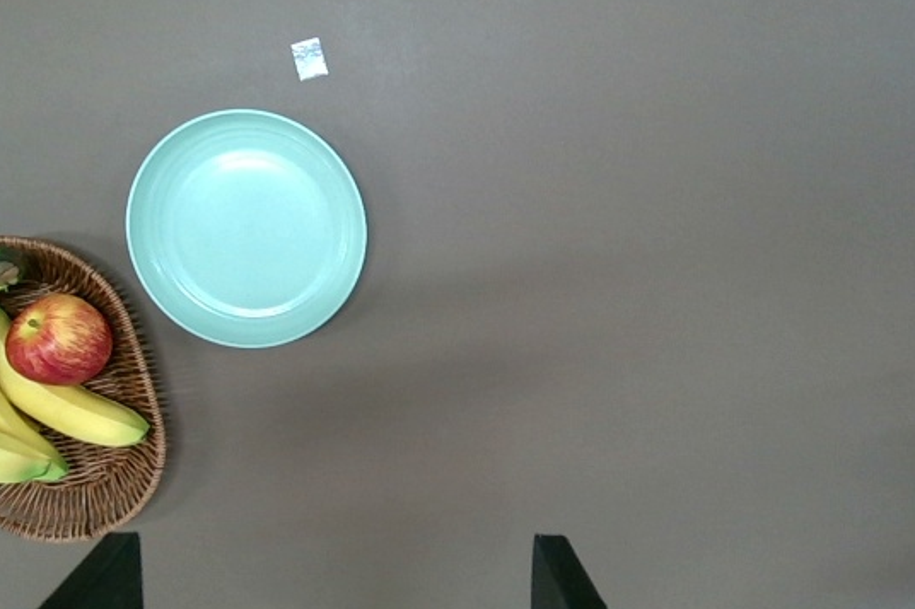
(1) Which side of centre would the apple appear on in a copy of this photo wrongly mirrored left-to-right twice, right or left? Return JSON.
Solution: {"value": "left"}
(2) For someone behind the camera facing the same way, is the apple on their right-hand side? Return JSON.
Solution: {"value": "no"}
